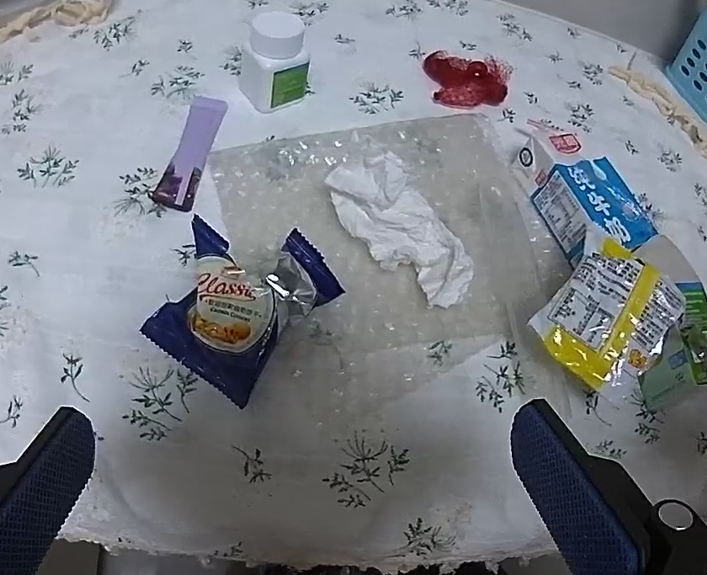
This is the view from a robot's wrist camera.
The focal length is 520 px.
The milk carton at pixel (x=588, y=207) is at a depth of 12.9 inches.
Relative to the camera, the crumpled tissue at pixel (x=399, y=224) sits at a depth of 11.9 inches.
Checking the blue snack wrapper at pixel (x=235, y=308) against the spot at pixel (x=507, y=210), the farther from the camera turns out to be the spot at pixel (x=507, y=210).
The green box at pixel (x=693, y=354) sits 11.2 inches from the camera.
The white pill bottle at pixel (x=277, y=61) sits 13.1 inches from the camera.
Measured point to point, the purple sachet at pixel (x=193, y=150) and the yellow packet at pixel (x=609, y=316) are 11.4 inches apart.
